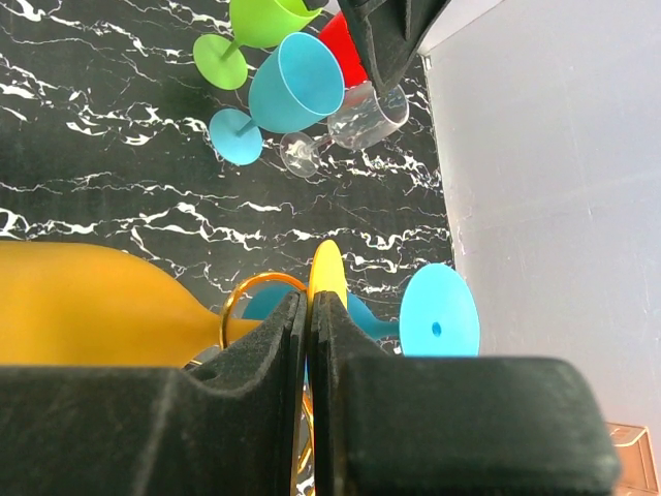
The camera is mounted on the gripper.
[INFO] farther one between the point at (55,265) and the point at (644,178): the point at (644,178)
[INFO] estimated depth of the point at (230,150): 509 mm
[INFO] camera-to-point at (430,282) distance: 232 mm
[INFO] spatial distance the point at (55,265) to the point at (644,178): 718 mm
